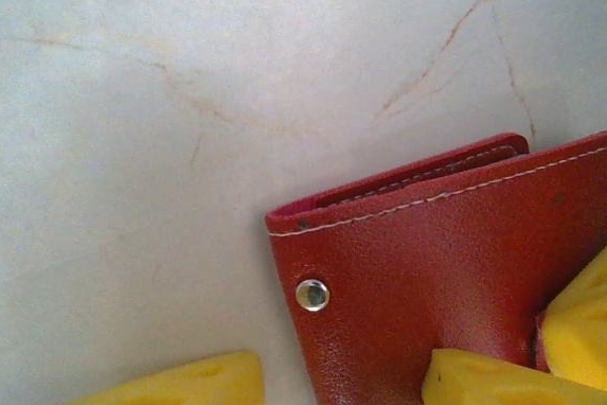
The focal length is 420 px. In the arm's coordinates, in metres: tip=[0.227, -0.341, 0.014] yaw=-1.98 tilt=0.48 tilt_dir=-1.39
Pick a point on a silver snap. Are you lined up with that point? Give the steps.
Silver snap: at (311, 295)
Where the gripper would land: (342, 365)
Error right in the picture ≈ -0.009 m
Error up in the picture ≈ 0.020 m
Picture right, in the arm's axes = (cos(yaw), sin(yaw)) = (cos(-1.98), sin(-1.98)) = (-0.398, -0.917)
Picture up, in the arm's axes = (-sin(yaw), cos(yaw)) = (0.917, -0.398)
Move = error right × picture right + error up × picture up = -0.009 × (-0.398, -0.917) + 0.020 × (0.917, -0.398) = (0.022, 0.000) m
Target = tip + move = (0.227, -0.341) + (0.022, 0.000) = (0.249, -0.341) m
Length of the move = √(0.022² + 0.000²) = 0.022 m
Lined up (within 0.02 m)? 0.022 ≥ 0.02, so no
